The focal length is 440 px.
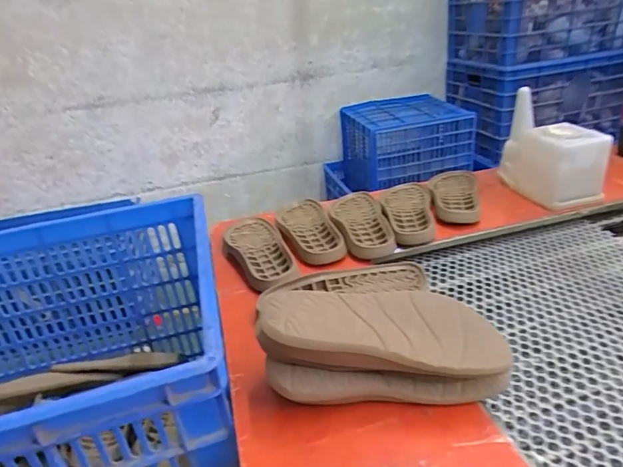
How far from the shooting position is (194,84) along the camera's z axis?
70.75 inches

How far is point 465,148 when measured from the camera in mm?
1927

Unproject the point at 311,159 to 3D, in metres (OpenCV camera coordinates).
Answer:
(0.002, -0.349, 2.075)

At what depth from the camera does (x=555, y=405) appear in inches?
18.76

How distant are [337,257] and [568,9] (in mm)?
1963

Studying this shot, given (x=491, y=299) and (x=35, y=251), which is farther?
(x=35, y=251)

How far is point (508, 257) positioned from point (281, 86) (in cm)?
145.5

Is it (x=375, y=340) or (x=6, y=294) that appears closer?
(x=375, y=340)

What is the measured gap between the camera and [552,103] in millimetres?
1996

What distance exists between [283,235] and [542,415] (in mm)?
455

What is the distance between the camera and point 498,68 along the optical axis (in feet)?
6.28

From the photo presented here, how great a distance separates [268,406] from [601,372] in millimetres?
384

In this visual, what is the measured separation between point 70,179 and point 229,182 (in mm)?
665

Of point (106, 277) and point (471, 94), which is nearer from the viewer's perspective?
point (106, 277)

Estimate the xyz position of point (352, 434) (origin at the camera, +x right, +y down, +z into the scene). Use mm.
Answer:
(38, 187, 405)

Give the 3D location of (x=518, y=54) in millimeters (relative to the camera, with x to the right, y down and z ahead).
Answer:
(931, -805, 1967)

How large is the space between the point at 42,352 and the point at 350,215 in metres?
0.62

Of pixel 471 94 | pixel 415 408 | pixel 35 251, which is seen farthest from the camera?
pixel 471 94

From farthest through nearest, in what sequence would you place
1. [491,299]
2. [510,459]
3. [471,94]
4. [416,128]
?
[471,94], [416,128], [491,299], [510,459]

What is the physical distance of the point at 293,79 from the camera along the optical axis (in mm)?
1930

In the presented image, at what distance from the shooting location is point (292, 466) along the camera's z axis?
38.0 centimetres

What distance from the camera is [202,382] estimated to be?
41.2 centimetres

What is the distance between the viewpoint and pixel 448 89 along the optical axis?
2.34m
